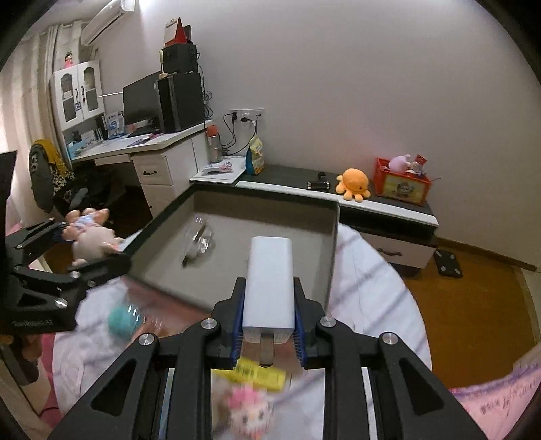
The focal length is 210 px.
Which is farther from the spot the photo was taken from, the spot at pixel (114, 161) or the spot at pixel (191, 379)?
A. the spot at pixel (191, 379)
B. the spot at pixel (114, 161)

B. the spot at pixel (114, 161)

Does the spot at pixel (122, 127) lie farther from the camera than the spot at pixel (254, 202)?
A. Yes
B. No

A. Yes

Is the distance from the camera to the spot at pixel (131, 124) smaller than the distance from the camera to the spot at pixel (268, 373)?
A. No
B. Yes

A. No

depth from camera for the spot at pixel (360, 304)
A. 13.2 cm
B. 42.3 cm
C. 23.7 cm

C. 23.7 cm

